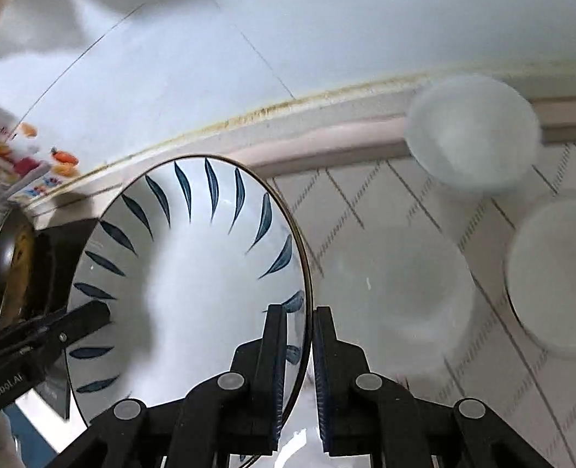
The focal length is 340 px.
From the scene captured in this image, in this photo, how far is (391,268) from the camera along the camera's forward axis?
291 mm

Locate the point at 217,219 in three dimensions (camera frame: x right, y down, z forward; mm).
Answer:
(-39, -8, 185)

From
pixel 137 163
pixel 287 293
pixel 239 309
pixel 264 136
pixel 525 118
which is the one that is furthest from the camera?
pixel 137 163

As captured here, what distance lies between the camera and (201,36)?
27.0cm

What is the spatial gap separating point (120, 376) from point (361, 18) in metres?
0.33

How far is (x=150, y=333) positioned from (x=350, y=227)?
207mm

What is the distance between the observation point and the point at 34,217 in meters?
0.84

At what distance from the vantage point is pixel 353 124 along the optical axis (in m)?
0.36

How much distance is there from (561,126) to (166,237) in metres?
0.36

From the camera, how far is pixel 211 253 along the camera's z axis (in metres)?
0.19

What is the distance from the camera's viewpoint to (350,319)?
0.29 meters

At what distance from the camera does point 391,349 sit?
0.27 metres

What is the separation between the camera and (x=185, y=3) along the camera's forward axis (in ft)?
0.76

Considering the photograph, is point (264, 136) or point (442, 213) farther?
point (264, 136)

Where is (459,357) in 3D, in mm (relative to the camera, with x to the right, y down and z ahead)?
(138, 100, 236)

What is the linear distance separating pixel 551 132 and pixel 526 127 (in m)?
0.06

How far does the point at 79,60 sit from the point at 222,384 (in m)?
0.38

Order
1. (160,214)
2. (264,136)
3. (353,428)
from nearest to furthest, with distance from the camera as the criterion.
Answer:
(353,428), (160,214), (264,136)

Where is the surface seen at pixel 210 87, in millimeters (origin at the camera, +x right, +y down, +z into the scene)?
(-87, -161, 343)

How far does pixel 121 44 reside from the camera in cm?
27.5

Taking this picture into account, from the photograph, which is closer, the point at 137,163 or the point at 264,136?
the point at 264,136

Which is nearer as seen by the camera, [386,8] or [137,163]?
[386,8]

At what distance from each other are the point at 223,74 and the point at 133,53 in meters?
0.10
